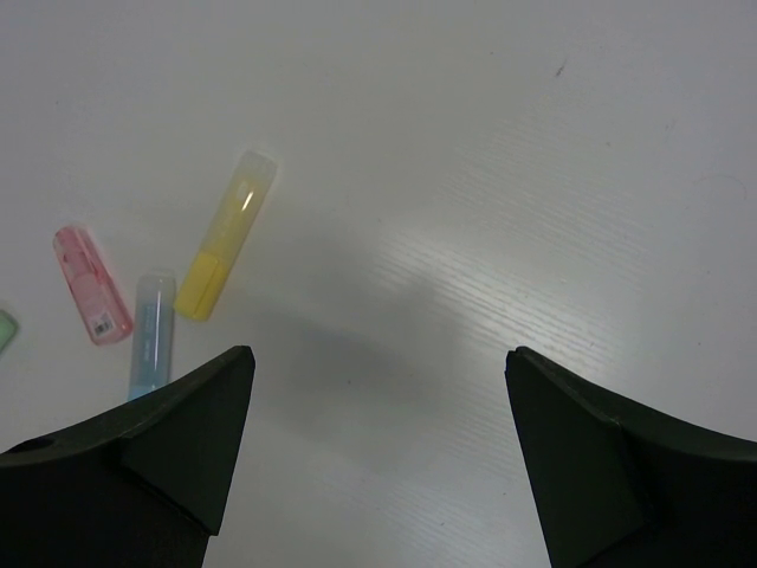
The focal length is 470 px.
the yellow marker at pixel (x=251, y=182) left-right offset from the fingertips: Left by 8.5 cm
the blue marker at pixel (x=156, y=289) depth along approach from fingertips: 12.3 cm
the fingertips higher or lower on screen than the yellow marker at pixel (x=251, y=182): Lower
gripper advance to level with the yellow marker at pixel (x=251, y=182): 17.2 cm
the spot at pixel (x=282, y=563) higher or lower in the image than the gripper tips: Lower
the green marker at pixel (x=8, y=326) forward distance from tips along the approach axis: 10.9 cm
